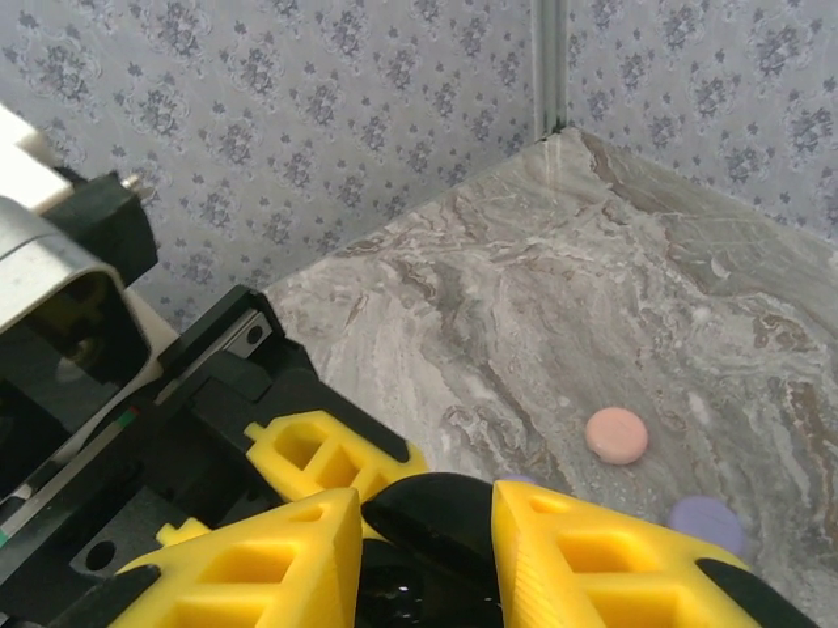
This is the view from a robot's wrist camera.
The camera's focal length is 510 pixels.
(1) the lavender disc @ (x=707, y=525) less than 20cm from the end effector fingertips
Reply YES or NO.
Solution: NO
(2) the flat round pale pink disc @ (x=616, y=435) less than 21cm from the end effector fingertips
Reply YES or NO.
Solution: NO
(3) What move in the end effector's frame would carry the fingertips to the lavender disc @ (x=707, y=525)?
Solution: 20.6cm to the right; 22.1cm down; 19.5cm forward
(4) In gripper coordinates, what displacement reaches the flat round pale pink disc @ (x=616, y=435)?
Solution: 16.3cm to the right; 20.0cm down; 27.1cm forward
